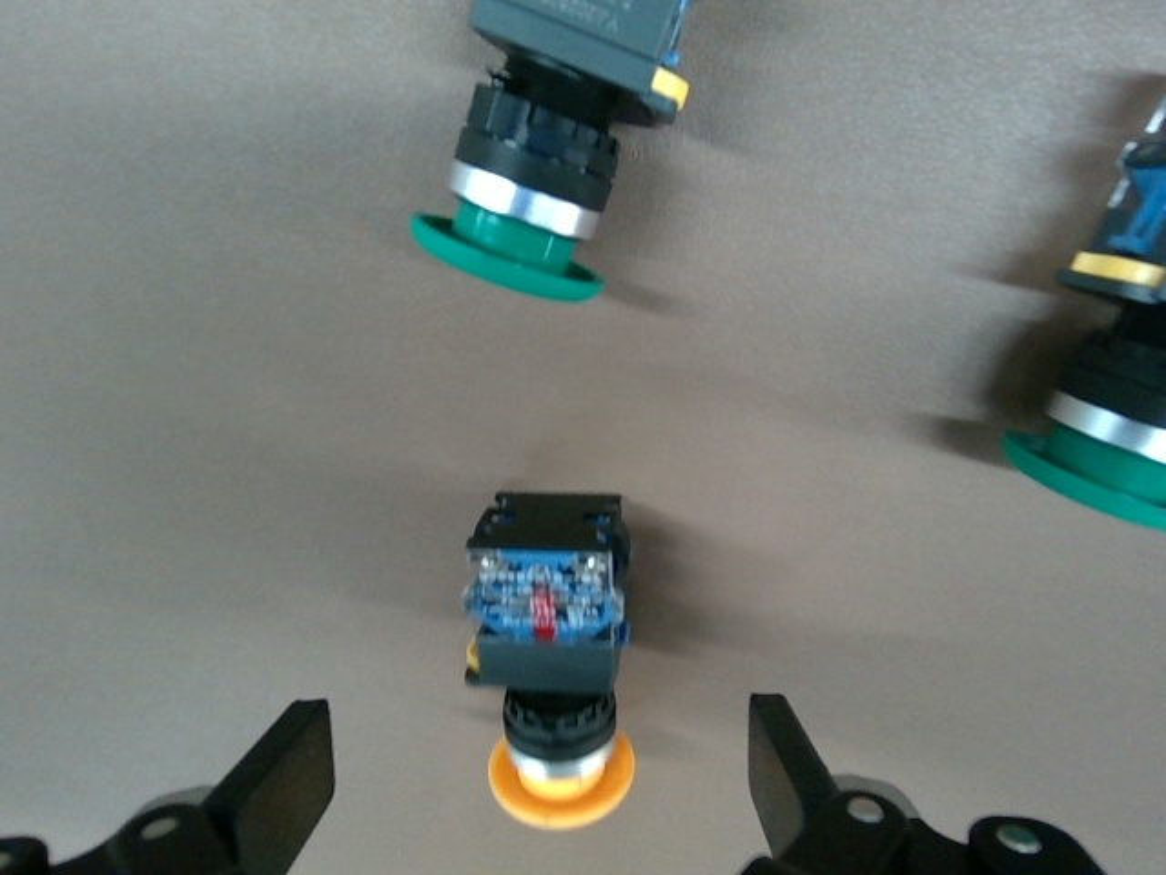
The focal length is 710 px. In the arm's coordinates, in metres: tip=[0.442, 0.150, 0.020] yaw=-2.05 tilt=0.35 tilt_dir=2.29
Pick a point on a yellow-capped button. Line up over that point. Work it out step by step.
Yellow-capped button: at (545, 611)
Spot straight below the gripper: (548, 698)
Offset right in the image ≈ 0.001 m
Offset up in the image ≈ 0.025 m
Image right, in the arm's axes = (cos(yaw), sin(yaw)) = (cos(-2.05), sin(-2.05)) = (-0.461, -0.887)
Image up, in the arm's axes = (-sin(yaw), cos(yaw)) = (0.887, -0.461)
Move = offset right × image right + offset up × image up = 0.001 × (-0.461, -0.887) + 0.025 × (0.887, -0.461) = (0.022, -0.012) m
New position = tip + move = (0.442, 0.150) + (0.022, -0.012) = (0.464, 0.138) m
Length of the move = √(0.022² + (-0.012)²) = 0.025 m
Lined up already (within 0.02 m)? 0.025 ≥ 0.02, so no
